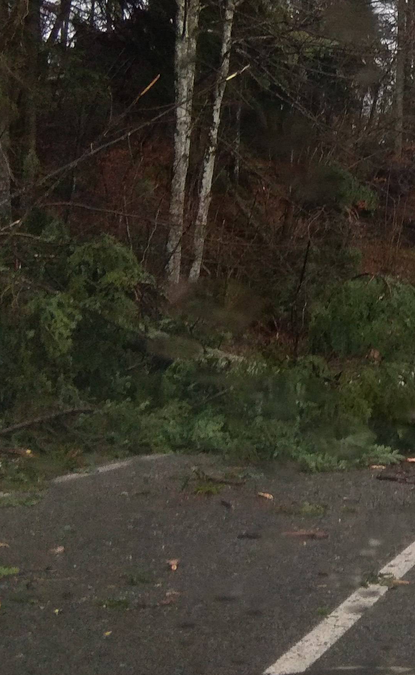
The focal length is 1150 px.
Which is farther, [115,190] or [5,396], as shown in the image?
[115,190]

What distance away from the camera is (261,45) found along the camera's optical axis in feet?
63.8

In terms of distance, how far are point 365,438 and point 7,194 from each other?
484cm

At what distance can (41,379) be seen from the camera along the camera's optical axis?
1049cm

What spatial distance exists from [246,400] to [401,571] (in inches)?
170

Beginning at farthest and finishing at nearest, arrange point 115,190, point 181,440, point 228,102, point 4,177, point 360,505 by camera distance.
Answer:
point 228,102, point 115,190, point 4,177, point 181,440, point 360,505

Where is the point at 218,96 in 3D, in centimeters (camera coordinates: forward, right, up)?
(1817, 17, 381)

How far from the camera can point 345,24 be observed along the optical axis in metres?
19.9

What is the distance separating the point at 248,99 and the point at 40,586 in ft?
54.3

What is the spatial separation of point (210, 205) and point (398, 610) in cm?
1487

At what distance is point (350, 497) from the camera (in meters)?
8.59

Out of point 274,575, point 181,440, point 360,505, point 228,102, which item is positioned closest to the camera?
point 274,575

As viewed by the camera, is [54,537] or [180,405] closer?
[54,537]

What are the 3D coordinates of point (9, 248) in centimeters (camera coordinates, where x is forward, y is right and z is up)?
(1169, -202, 91)

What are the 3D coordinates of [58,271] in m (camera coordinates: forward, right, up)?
(12.14, -1.58, 0.70)

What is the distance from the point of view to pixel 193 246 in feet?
58.4

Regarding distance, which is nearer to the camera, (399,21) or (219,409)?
(219,409)

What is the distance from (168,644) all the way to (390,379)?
613 cm

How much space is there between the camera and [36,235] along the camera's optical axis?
12.3 metres

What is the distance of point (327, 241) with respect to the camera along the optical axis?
64.8 ft

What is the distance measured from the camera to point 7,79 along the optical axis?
14.3m

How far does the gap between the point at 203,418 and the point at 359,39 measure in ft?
41.6

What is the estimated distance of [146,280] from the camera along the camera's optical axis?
1274cm
